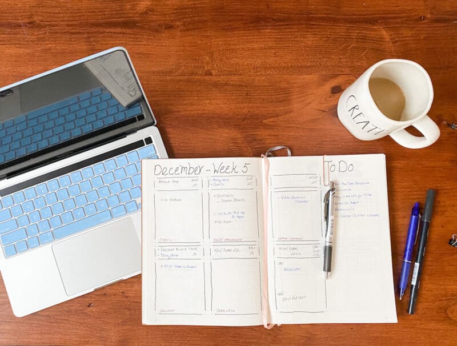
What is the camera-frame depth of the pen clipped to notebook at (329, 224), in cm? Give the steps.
Edges: (330, 182), (325, 277)
Actual size across the line of sight ≈ 15.1 cm
Size in the image = sqrt((330 - 325)^2 + (277 - 182)^2) = 95 px
Focal length ≈ 380 px
Distance from the camera = focal length * actual size / size in the image = 380 * 15.1 / 95 = 60.4 cm
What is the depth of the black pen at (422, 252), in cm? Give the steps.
Edges: (431, 189), (408, 313)
Actual size across the line of sight ≈ 20.4 cm
Size in the image = sqrt((431 - 408)^2 + (313 - 189)^2) = 126 px
Distance from the camera = focal length * actual size / size in the image = 380 * 20.4 / 126 = 61.5 cm
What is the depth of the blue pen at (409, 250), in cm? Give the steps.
Edges: (417, 202), (400, 299)
Actual size across the line of sight ≈ 15.9 cm
Size in the image = sqrt((417 - 400)^2 + (299 - 202)^2) = 98 px
Distance from the camera = focal length * actual size / size in the image = 380 * 15.9 / 98 = 61.7 cm
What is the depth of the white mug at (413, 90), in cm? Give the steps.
Edges: (337, 103), (432, 103)
Actual size across the line of sight ≈ 14.0 cm
Size in the image = 432 - 337 = 95 px
Distance from the camera = focal length * actual size / size in the image = 380 * 14.0 / 95 = 56.0 cm
